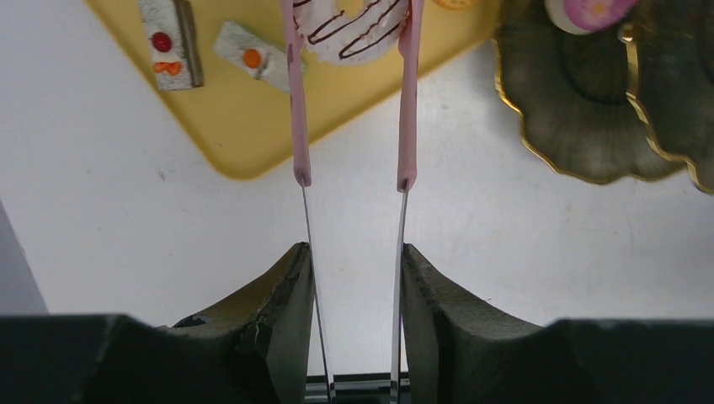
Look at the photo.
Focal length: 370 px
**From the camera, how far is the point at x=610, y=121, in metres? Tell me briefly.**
It's roughly 0.318 m from the lens.

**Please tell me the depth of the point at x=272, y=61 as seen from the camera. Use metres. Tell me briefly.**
Roughly 0.270 m.

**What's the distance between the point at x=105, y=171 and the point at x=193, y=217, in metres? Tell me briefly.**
It's about 0.089 m.

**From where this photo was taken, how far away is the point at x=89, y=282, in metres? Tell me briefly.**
Somewhere near 0.383 m.

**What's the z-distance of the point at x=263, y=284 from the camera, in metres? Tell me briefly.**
0.098 m from the camera.

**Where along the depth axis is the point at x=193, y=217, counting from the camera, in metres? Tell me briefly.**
The depth is 0.357 m.

